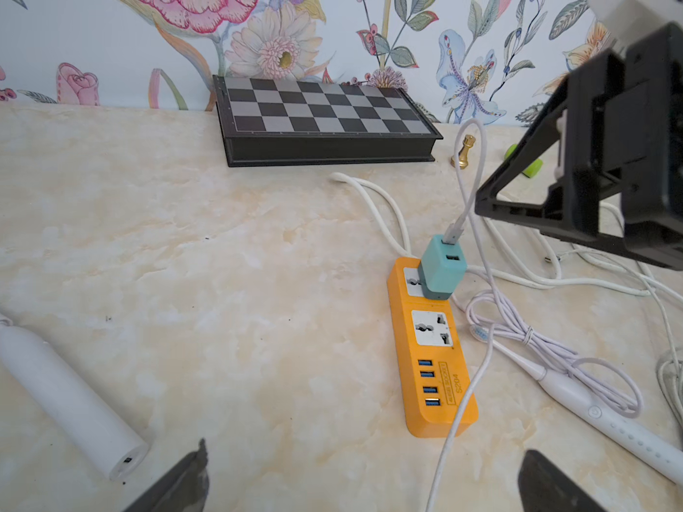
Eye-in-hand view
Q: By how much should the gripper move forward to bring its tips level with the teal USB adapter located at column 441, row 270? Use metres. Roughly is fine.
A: In the gripper's forward direction, the gap from the tips to the teal USB adapter located at column 441, row 270 measures 0.20 metres.
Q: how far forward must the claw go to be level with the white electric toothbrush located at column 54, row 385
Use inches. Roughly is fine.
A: For the fingertips to be even with the white electric toothbrush located at column 54, row 385, the arm must advance 4 inches.
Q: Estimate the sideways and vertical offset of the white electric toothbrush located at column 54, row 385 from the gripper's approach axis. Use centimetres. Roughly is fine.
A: To center the white electric toothbrush located at column 54, row 385 on the tool axis, the gripper moves 20 centimetres to the left and 6 centimetres down.
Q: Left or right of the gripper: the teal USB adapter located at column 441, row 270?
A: The lateral correction needed for the teal USB adapter located at column 441, row 270 is to the right.
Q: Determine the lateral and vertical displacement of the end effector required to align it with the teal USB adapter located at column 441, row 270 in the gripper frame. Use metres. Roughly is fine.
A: The in-plane displacement from the gripper axis to the teal USB adapter located at column 441, row 270 amounts to 0.07 metres to the right and 0.03 metres down.
